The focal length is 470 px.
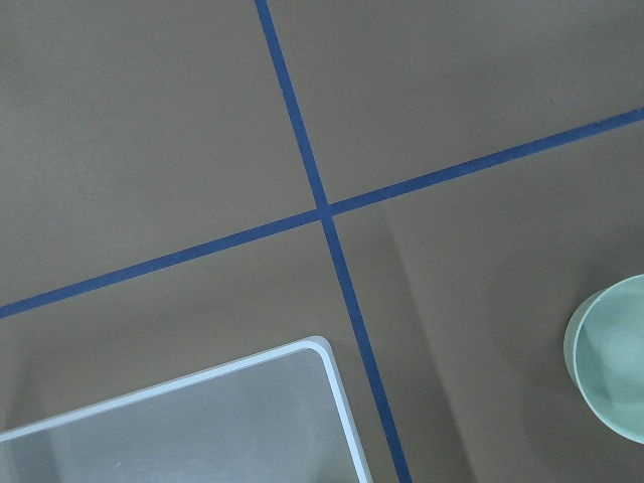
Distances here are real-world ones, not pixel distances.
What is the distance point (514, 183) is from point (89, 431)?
1.362ft

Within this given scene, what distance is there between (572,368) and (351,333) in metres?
0.169

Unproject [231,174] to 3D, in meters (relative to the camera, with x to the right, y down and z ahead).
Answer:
(-0.078, -0.060, 0.405)

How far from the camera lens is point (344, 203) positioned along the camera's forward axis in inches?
15.57

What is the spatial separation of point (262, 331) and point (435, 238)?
0.538ft

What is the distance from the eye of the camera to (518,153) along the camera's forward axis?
0.386 meters

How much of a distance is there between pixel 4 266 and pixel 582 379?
1.638 ft

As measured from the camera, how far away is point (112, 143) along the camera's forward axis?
415 mm

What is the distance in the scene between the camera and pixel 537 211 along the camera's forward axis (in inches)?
15.03

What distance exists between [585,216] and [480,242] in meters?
0.086

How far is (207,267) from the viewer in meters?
0.401

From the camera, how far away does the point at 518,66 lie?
39.0cm

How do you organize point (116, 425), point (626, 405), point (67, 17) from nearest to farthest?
point (626, 405) → point (116, 425) → point (67, 17)

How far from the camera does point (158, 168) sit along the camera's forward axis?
0.410 metres

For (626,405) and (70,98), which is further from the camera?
(70,98)

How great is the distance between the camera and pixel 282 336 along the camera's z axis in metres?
0.393

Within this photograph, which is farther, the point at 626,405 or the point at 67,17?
the point at 67,17

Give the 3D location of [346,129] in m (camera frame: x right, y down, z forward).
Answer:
(0.021, -0.098, 0.399)

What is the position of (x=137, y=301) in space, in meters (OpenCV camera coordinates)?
(-0.160, 0.049, 0.405)

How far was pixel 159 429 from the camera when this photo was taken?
396mm

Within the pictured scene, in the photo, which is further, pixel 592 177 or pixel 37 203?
pixel 37 203

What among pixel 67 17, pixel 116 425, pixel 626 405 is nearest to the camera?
pixel 626 405

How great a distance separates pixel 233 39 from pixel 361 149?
150 mm
